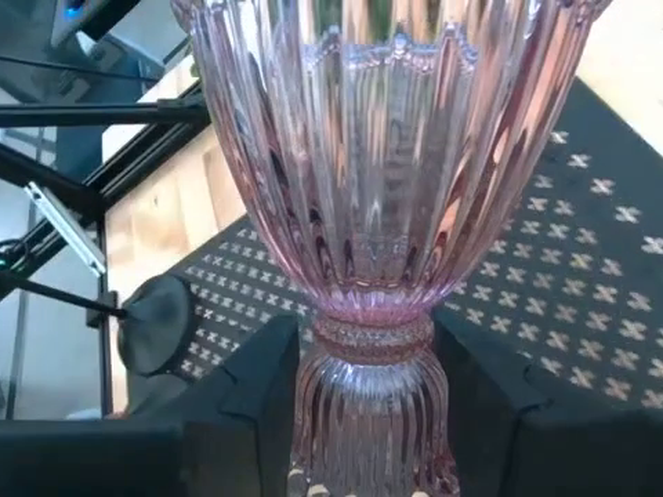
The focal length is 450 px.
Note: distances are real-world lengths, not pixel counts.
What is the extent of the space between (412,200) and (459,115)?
0.046 ft

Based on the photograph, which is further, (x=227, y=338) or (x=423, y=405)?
(x=227, y=338)

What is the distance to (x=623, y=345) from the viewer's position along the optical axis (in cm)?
16.6

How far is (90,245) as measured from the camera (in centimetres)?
61.2

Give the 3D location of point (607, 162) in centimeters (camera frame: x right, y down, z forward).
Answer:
(11.6, -3.6, 19.1)

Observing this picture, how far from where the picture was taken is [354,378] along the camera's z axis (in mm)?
85

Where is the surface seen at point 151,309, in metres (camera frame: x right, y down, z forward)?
(-0.117, 0.040, 0.286)

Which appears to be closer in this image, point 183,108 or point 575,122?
point 575,122

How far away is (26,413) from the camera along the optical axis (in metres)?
2.026

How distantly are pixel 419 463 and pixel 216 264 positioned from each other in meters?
0.227

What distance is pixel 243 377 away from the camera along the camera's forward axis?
0.225 ft

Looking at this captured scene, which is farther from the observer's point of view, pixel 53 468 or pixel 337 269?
pixel 337 269

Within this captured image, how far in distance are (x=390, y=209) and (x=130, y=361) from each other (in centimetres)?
26.7

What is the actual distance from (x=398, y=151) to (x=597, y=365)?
0.147 meters

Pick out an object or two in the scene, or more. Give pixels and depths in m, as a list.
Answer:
- narrow waist (363,344): 0.085 m

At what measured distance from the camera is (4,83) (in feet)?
5.742

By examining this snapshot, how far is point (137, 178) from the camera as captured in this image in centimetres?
63.2

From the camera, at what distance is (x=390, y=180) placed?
68 millimetres
